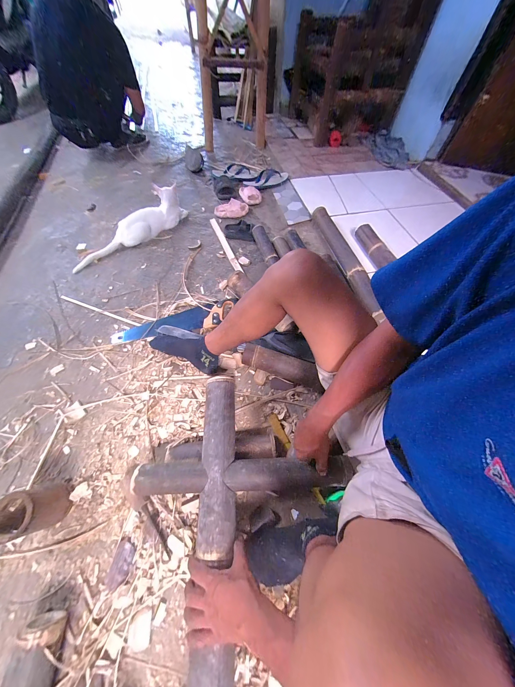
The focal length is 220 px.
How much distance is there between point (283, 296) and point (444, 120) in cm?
187.3

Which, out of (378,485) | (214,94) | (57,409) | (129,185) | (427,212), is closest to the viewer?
(378,485)

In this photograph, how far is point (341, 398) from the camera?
402 millimetres

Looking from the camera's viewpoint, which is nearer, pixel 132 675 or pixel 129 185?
pixel 132 675

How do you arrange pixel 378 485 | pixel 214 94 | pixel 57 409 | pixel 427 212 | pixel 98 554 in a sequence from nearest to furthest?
pixel 378 485
pixel 98 554
pixel 57 409
pixel 427 212
pixel 214 94

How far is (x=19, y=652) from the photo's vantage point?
378 millimetres

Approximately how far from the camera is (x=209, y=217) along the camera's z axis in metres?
1.117

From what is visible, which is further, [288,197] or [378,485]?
[288,197]

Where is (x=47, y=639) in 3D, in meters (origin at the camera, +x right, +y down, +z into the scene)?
(-0.376, 0.529, 0.390)

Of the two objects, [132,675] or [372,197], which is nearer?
[132,675]

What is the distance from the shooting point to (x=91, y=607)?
0.446 metres

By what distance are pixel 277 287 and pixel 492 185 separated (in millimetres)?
1556

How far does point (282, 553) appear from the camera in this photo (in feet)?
1.542

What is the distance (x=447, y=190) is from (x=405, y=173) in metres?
0.253

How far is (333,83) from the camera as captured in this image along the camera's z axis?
4.287 feet

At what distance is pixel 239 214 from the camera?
1.110 meters

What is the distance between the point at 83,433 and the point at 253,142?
180.4 cm

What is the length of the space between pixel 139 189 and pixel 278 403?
1.357 meters

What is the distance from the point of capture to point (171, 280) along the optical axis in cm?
91.5

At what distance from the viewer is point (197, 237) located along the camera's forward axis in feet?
3.434

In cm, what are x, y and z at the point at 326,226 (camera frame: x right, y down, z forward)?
(29.5, -50.6, 94.2)

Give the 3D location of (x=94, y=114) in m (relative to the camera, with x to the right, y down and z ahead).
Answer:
(-0.830, -1.167, 1.113)

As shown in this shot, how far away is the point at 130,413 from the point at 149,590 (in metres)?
0.391
